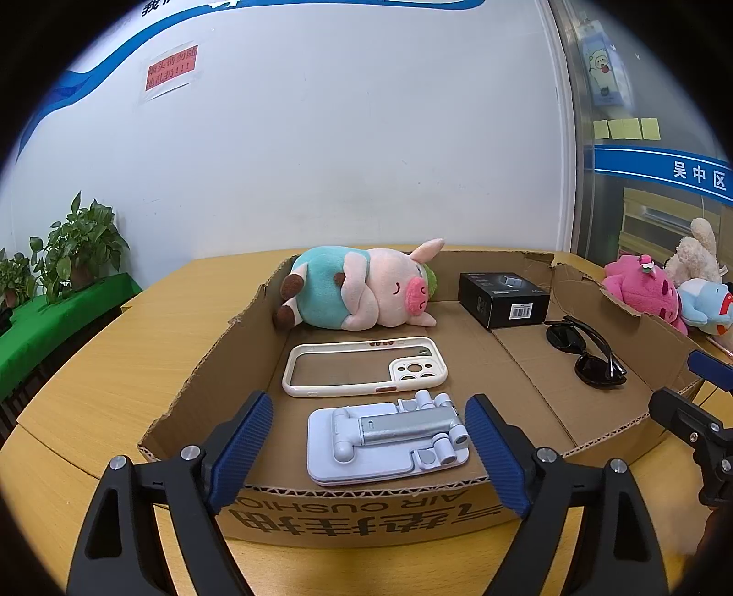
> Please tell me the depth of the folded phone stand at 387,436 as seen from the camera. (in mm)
Around 170 millimeters.
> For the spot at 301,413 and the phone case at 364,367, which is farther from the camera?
The phone case at 364,367.
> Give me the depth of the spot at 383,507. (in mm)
Around 85 millimeters.
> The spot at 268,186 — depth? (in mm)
Around 736 millimeters.
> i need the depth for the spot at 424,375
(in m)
Around 0.257 meters.
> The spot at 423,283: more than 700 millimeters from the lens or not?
No.
